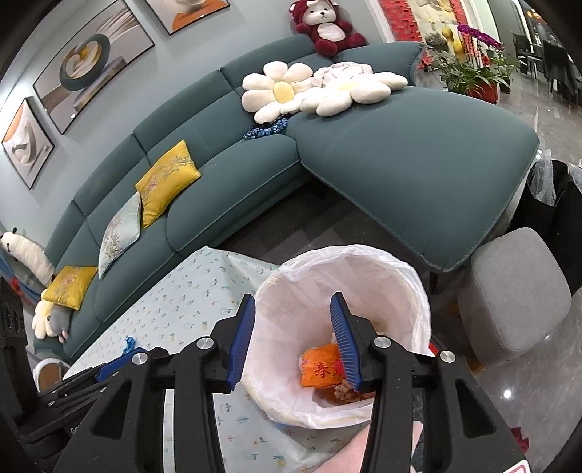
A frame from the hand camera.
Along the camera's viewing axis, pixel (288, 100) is 1170 millimeters out.
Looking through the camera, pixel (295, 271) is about 342 millimeters away.
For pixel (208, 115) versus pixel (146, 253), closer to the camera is pixel (146, 253).
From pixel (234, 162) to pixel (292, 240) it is 458 millimeters.
